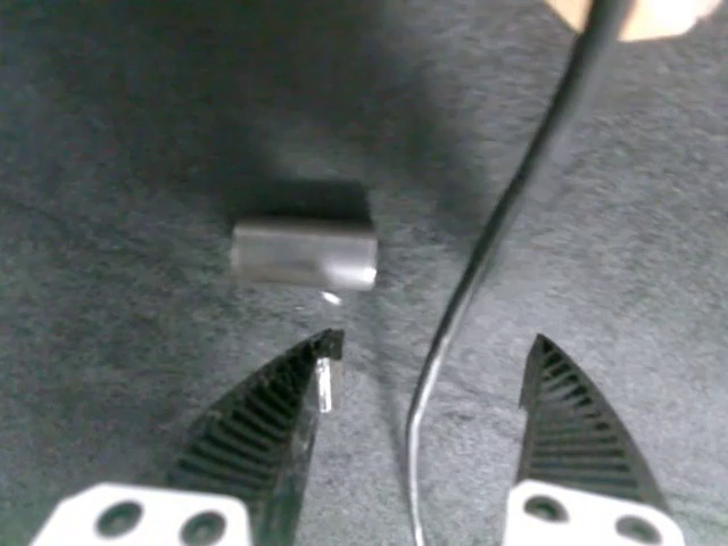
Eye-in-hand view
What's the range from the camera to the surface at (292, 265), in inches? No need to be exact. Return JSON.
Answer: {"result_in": 6}
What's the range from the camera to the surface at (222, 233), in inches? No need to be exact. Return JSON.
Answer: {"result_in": 6}
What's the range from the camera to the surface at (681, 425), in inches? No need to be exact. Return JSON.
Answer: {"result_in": 7}
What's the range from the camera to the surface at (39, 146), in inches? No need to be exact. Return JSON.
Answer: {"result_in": 6}
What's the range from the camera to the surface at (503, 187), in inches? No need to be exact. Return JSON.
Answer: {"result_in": 6}
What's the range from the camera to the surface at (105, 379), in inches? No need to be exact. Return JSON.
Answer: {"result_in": 7}
